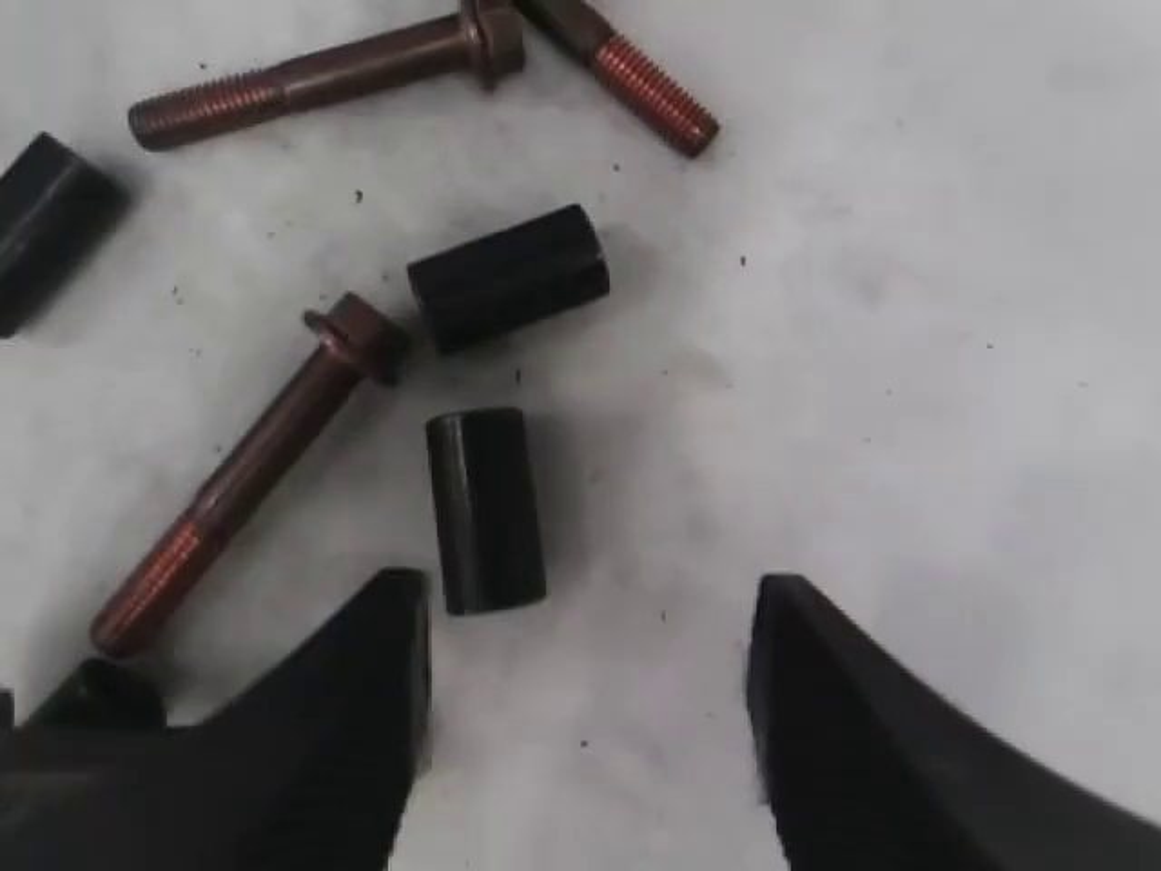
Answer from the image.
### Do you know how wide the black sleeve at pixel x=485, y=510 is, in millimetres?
18 millimetres

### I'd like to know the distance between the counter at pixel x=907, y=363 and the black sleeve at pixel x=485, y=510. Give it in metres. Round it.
0.09 metres

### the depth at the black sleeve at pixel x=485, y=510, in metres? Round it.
0.16 metres

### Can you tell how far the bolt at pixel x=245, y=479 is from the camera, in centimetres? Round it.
16 centimetres

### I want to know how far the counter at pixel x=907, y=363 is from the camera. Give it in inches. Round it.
7 inches

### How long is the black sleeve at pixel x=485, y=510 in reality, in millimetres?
34 millimetres

